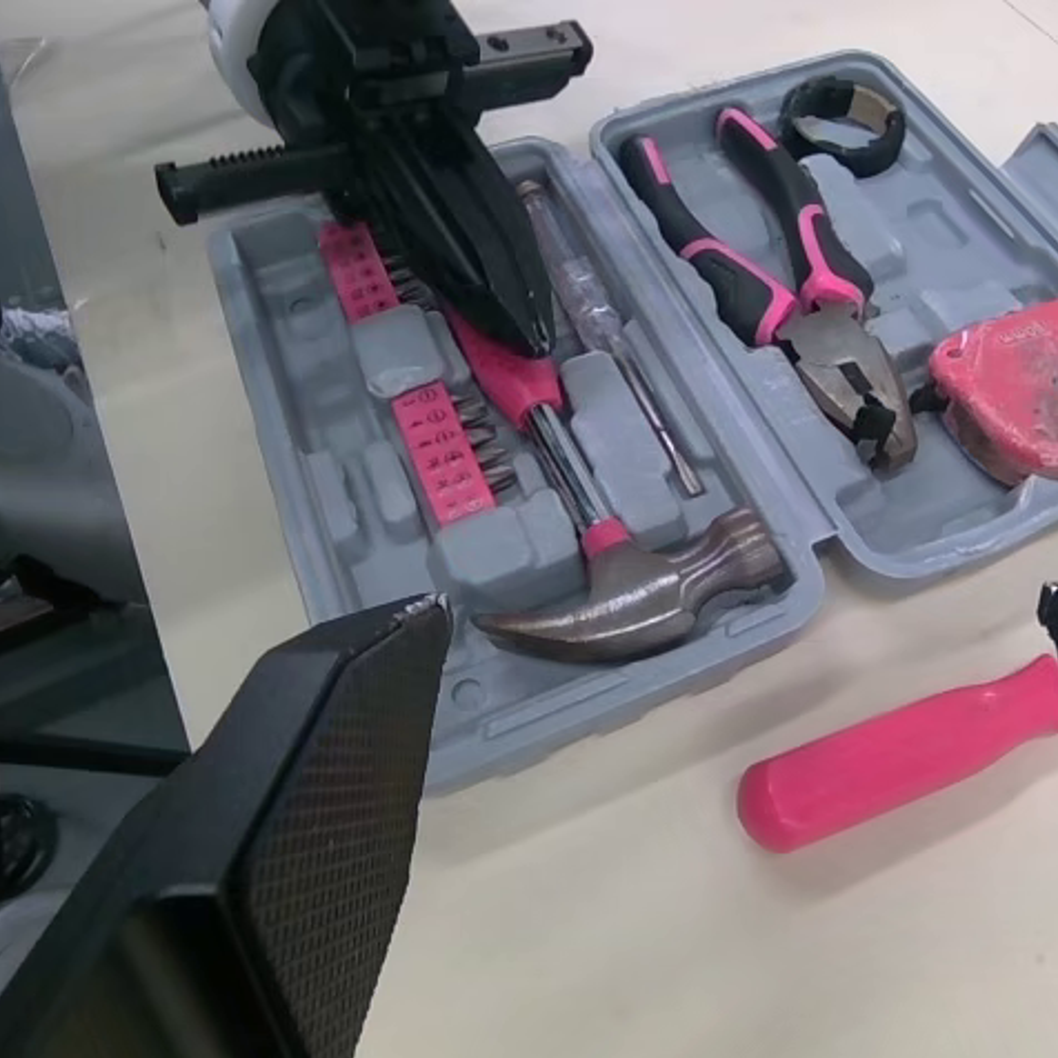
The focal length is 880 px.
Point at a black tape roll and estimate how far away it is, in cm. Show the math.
Position in the image: (827, 98)
Edges: (782, 105), (901, 144)
Apparent size = sqrt((901 - 782)^2 + (144 - 105)^2) = 125 px
Actual size ≈ 4.5 cm
Distance from the camera = focal length * actual size / apparent size = 880 * 4.5 / 125 = 31.7 cm
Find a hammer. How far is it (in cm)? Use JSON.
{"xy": [645, 601], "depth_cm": 21.3}
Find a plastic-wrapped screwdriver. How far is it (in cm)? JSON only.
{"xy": [585, 301], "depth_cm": 26.7}
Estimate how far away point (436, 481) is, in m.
0.232
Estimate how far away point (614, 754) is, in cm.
21.5
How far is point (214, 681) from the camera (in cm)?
22.2
